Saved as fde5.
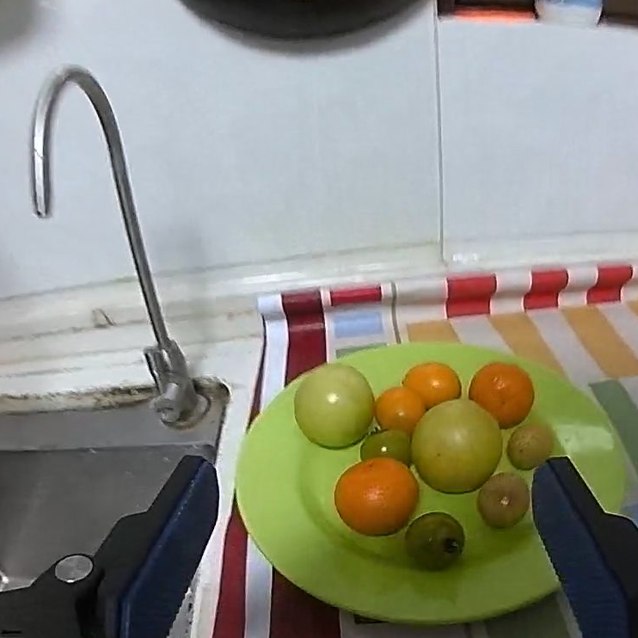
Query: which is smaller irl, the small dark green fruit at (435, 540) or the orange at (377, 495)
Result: the small dark green fruit
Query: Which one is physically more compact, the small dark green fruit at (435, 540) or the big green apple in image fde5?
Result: the small dark green fruit
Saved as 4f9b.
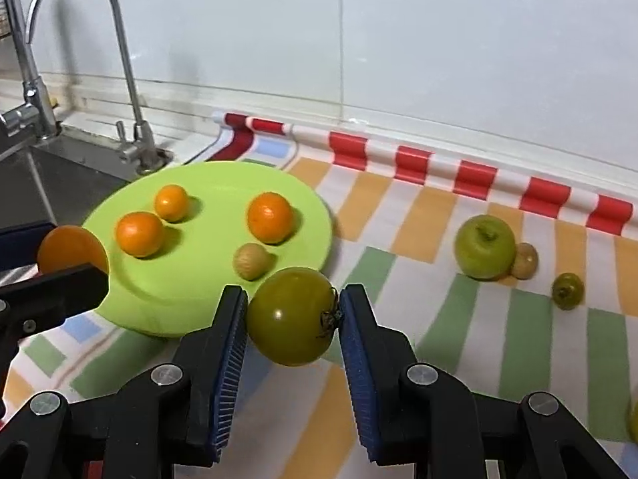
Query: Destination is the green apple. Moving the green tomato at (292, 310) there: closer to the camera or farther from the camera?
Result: farther
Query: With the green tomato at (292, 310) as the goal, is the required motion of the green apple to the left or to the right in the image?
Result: left
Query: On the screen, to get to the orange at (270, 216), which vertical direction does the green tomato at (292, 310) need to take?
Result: up
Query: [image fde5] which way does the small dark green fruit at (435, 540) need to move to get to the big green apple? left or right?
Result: left
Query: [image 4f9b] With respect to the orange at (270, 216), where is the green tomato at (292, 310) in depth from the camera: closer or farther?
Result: closer
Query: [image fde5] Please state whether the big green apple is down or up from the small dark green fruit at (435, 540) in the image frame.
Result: up
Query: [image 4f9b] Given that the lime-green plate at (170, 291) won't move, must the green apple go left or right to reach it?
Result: left
